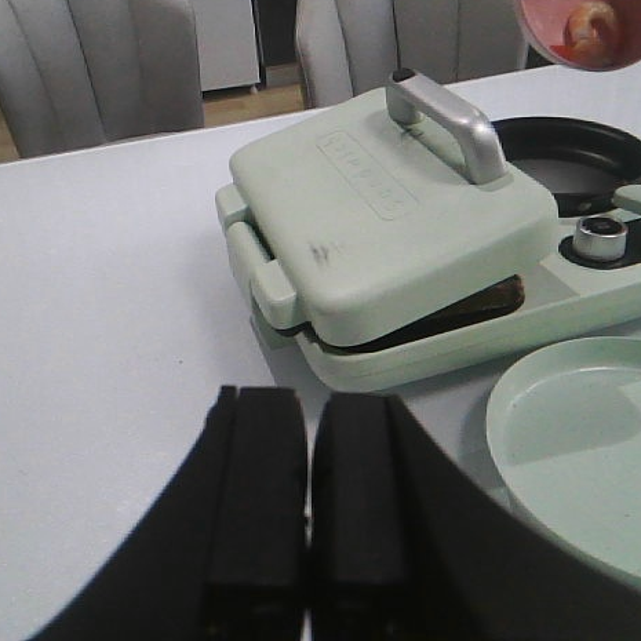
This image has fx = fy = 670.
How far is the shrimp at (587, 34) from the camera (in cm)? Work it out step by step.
Real span: about 4.2 cm
Opposite edges: (567, 34), (619, 34)
Span in pixels = 619 - 567 = 52 px
Distance from the camera = focal length * real span / span in pixels = 670 * 4.2 / 52 = 54.1 cm
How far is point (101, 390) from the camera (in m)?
0.48
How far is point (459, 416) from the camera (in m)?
0.43
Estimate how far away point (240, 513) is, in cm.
7.9
